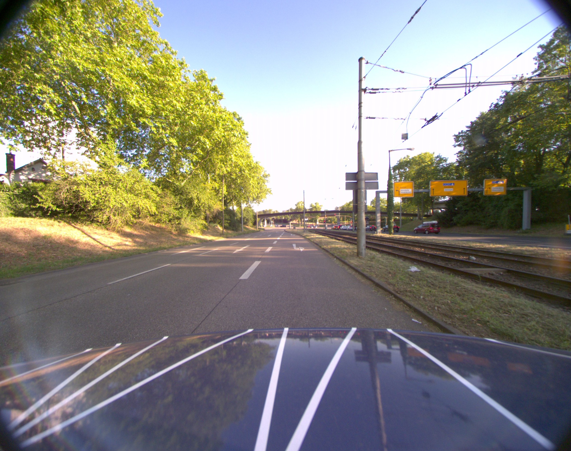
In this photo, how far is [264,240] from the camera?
921 inches

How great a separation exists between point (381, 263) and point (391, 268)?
83 cm

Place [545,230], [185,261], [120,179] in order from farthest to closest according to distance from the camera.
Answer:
1. [545,230]
2. [120,179]
3. [185,261]

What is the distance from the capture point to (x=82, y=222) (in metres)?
15.2

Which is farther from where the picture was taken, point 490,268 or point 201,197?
point 201,197

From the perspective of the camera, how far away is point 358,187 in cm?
811

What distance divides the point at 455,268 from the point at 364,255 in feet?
10.2

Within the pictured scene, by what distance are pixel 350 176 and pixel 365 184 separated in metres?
0.72

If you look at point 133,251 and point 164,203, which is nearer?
point 133,251

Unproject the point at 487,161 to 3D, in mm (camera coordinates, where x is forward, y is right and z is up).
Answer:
(30966, 30976, 10146)

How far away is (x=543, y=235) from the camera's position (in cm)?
2202

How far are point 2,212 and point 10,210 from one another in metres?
0.40

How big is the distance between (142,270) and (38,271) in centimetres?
349

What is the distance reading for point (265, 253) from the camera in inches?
485

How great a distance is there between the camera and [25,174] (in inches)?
829

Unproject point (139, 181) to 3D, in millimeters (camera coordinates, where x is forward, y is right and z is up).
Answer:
(15453, -11364, 3580)

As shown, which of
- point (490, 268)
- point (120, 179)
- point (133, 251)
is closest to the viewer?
point (490, 268)

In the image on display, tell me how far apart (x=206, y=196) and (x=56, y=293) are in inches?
878

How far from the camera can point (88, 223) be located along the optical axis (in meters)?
15.3

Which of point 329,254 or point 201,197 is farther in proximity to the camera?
point 201,197

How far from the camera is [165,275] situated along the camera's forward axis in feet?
24.0

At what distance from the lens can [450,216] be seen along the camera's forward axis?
3906 centimetres

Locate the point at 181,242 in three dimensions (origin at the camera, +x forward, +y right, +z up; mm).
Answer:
(19913, -10422, -1460)
